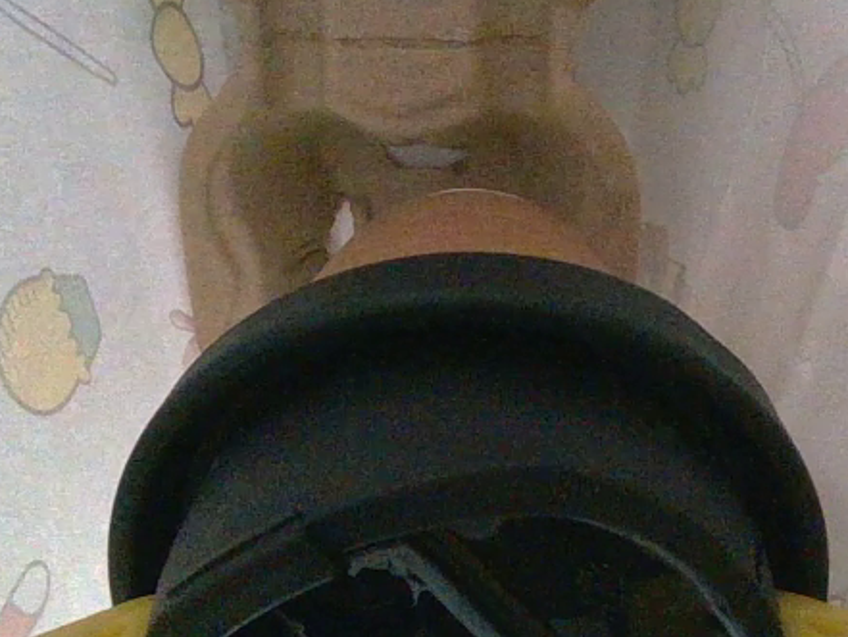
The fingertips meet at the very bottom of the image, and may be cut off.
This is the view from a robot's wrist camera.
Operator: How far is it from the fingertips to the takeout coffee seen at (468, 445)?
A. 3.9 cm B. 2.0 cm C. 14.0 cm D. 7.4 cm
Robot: A. 3.9 cm
